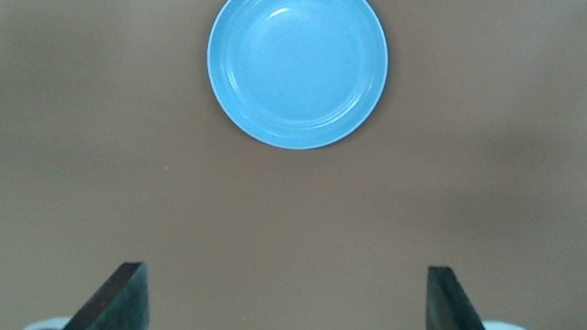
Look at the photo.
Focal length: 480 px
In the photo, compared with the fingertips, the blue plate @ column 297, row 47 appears higher.
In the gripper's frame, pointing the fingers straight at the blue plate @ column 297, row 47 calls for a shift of 1 cm left and 8 cm up.
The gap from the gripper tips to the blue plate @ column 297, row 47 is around 40 cm.
